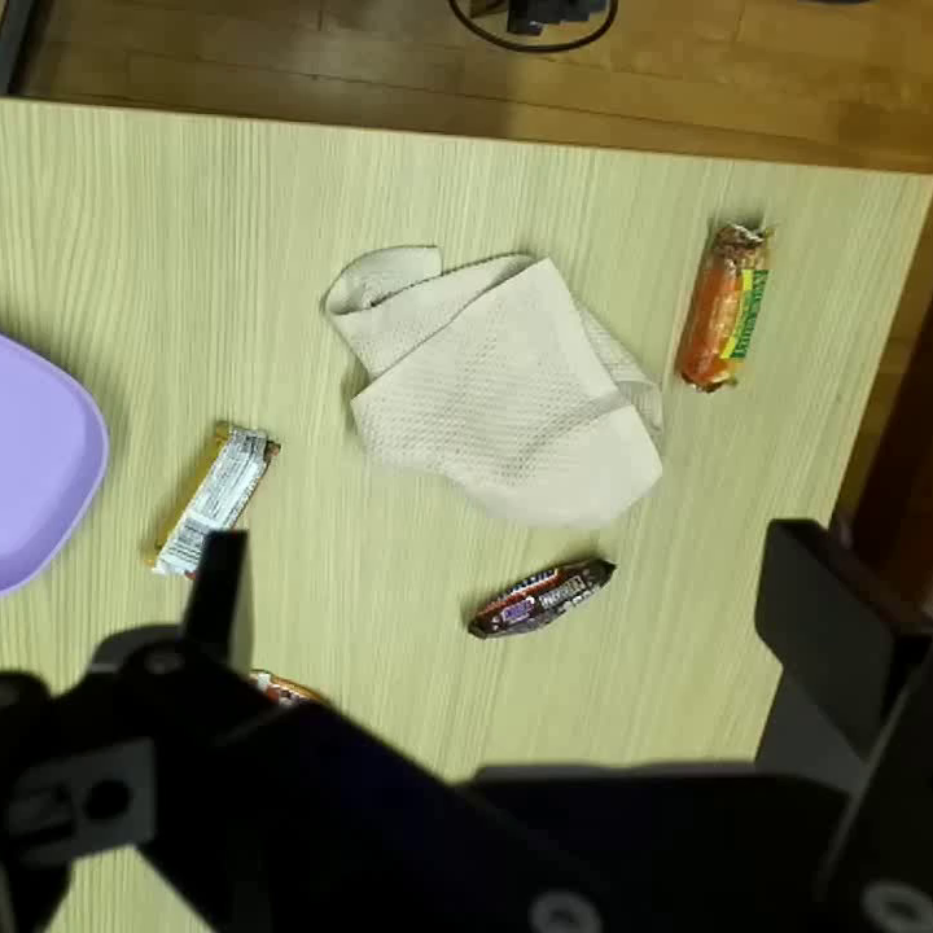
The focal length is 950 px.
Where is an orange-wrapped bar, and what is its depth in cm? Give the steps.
Position in the image: (726, 309)
Edge pixels: (701, 390), (746, 225)
Size in the image = √((746 - 701)² + (390 - 225)²) = 171 px
Real size ≈ 12.1 cm
Depth = focal length × real size / size in the image = 950 × 12.1 / 171 = 67.2 cm
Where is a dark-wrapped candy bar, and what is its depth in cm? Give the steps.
Position in the image: (541, 596)
Edge pixels: (468, 630), (614, 566)
Size in the image = √((614 - 468)² + (630 - 566)²) = 159 px
Real size ≈ 12.8 cm
Depth = focal length × real size / size in the image = 950 × 12.8 / 159 = 76.5 cm
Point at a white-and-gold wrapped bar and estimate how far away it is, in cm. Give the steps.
Position in the image: (217, 500)
Edge pixels: (179, 575), (252, 429)
Size in the image = √((252 - 179)² + (575 - 429)²) = 163 px
Real size ≈ 11.8 cm
Depth = focal length × real size / size in the image = 950 × 11.8 / 163 = 68.8 cm
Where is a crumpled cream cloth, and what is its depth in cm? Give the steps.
Position in the image: (502, 389)
Edge pixels: (482, 505), (503, 254)
Size in the image = √((503 - 482)² + (505 - 254)²) = 252 px
Real size ≈ 17.6 cm
Depth = focal length × real size / size in the image = 950 × 17.6 / 252 = 66.3 cm
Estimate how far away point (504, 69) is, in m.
1.300
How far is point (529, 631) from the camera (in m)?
0.756
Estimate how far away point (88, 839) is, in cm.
10.6
